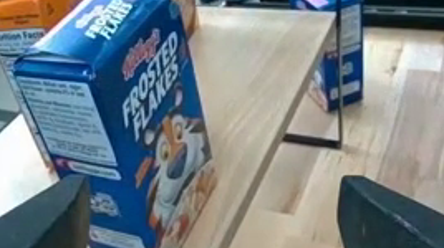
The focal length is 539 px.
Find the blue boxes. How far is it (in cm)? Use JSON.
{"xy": [119, 121], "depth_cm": 21.5}
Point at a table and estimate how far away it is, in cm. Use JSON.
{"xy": [255, 71], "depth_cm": 39.5}
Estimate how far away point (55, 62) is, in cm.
20.4
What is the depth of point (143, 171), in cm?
23.6
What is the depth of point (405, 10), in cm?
68.0
